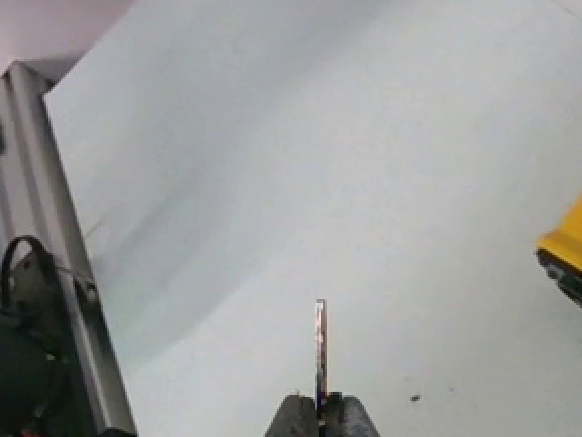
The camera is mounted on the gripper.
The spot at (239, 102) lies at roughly 0.53 meters from the camera.
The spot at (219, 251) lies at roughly 0.48 meters from the camera.
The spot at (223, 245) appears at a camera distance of 0.48 meters.
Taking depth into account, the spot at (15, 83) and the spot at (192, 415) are 0.37 meters apart.
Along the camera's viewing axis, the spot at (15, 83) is 0.71 meters out.
